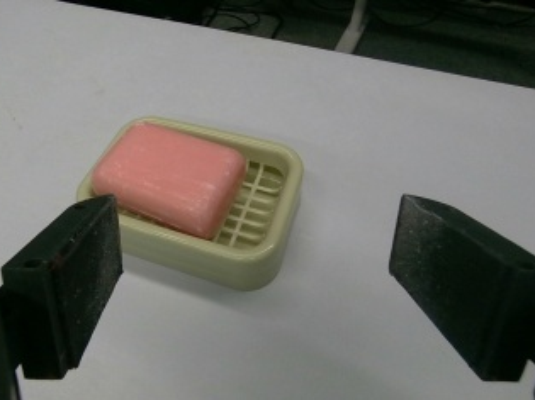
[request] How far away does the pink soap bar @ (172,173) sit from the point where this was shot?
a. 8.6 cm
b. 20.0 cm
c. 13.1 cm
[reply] b
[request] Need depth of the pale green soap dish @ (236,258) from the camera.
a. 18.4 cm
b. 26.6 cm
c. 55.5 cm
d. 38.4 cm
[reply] a
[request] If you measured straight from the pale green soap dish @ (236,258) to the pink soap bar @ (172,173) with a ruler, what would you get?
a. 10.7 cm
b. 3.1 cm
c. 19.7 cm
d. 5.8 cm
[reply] d
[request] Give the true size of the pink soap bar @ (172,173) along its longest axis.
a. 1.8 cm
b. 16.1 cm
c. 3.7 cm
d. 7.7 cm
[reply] d
